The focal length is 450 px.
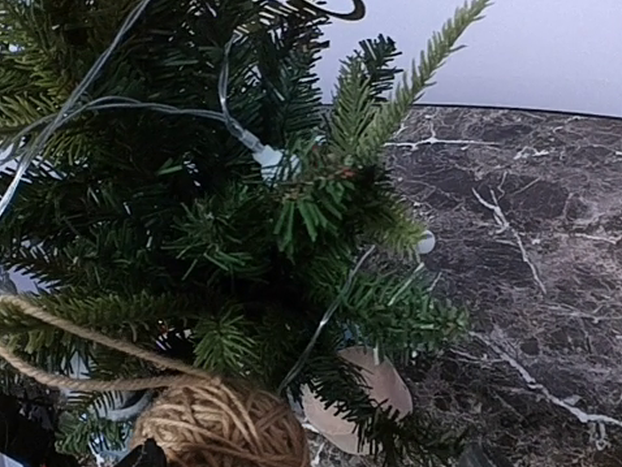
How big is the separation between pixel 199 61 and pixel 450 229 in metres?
0.360

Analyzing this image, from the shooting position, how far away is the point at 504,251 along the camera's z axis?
1.332 feet

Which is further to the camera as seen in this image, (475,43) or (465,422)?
(475,43)

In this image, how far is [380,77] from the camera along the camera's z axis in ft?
0.667

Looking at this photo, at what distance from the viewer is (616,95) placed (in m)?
0.465

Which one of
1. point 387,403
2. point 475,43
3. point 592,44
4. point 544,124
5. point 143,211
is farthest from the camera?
point 475,43

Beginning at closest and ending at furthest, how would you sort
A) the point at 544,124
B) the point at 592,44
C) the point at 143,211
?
1. the point at 143,211
2. the point at 592,44
3. the point at 544,124

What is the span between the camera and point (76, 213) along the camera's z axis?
14.4 centimetres

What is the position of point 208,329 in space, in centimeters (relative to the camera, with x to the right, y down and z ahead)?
(-3.5, 3.3, 14.8)

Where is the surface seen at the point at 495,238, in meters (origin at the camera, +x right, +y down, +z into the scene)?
(0.185, 0.005, 0.422)

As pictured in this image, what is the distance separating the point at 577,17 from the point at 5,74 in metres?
0.567

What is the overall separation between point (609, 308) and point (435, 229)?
207 millimetres

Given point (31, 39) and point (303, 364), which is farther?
point (303, 364)

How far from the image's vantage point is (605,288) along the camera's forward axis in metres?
0.324

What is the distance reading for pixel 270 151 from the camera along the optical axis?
6.53 inches

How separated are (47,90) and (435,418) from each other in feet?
1.090

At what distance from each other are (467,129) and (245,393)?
21.69 inches

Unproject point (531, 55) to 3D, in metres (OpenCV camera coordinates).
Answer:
(0.294, -0.240, 0.515)

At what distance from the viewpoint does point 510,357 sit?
1.075 ft

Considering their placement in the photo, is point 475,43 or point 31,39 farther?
point 475,43

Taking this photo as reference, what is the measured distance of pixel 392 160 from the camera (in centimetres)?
60.0

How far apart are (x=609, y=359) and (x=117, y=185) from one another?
34.7 centimetres

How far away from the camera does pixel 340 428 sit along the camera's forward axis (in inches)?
11.87
